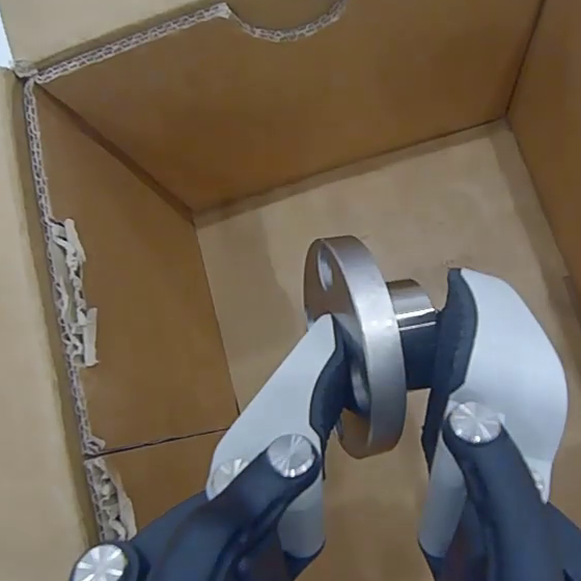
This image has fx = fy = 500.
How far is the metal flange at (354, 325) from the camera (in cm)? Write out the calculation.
Actual size ≈ 5.3 cm
Opposite edges: (331, 239), (388, 450)
Apparent size = √((388 − 331)² + (450 − 239)²) = 219 px
Depth = focal length × actual size ÷ apparent size = 500 × 5.3 ÷ 219 = 12.1 cm
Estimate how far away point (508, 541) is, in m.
0.070
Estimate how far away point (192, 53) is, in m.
0.197
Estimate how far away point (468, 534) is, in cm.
7.9
